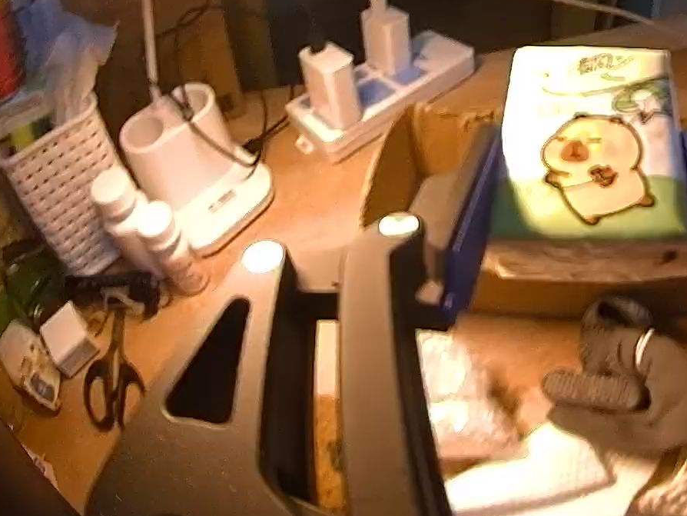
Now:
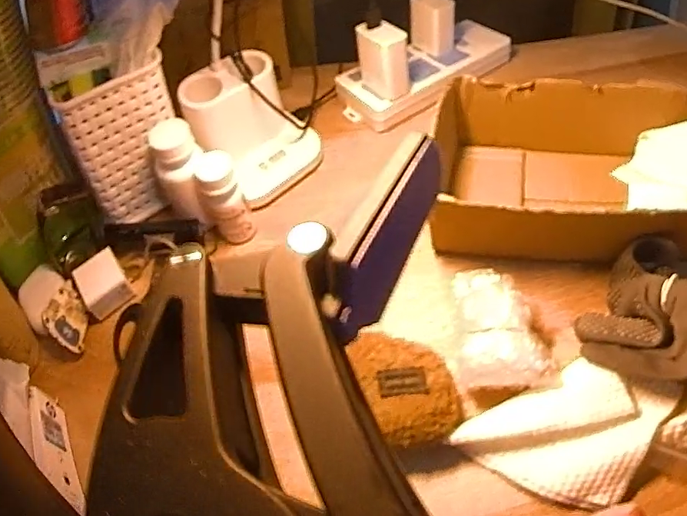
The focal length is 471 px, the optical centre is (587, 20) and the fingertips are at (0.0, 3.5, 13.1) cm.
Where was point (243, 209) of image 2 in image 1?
[191, 260]
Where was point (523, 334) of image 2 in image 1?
[480, 402]
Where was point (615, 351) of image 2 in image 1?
[586, 415]
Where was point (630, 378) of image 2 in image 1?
[602, 445]
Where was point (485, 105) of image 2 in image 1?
[441, 135]
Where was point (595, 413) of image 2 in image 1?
[564, 482]
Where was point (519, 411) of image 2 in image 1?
[480, 482]
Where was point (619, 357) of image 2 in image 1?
[590, 423]
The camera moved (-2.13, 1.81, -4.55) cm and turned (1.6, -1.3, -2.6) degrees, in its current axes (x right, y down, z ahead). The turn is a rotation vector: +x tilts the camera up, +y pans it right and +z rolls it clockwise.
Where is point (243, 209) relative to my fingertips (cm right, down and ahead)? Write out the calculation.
Match in image 1: (191, 260)
Lens distortion: too large to triangulate
Depth by eye: about 23.0 cm
Right of the camera: about -22.6 cm
Down from the camera: about 12.5 cm
From the fingertips = (right, down, depth) - fingertips = (-22.6, 12.5, 23.0) - (0.0, 3.5, 13.1) = (-22.6, 9.0, 9.9) cm
Would the fingertips close on that exact spot? no
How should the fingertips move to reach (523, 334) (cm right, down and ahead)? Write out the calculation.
Match in image 1: (480, 402)
Lens distortion: too large to triangulate
Depth by eye: about 20.4 cm
Right of the camera: about -3.3 cm
Down from the camera: about 16.4 cm
From the fingertips = (right, down, depth) - fingertips = (-3.3, 16.4, 20.4) - (0.0, 3.5, 13.1) = (-3.3, 12.9, 7.3) cm
Would the fingertips close on that exact spot? no
